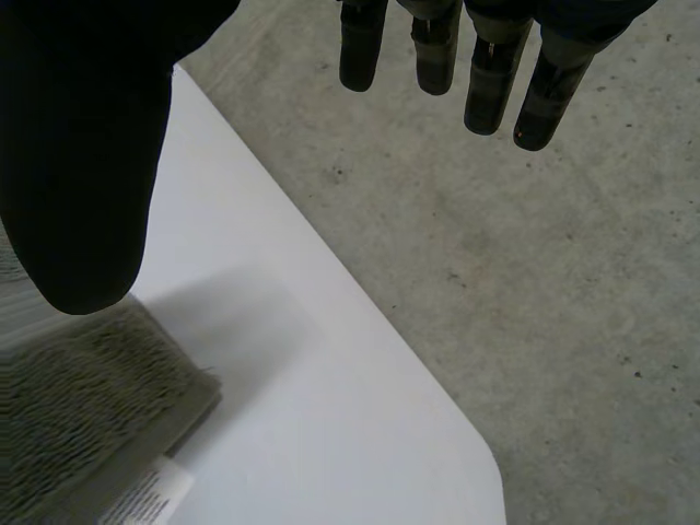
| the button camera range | Not in frame |
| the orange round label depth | Orange round label not found |
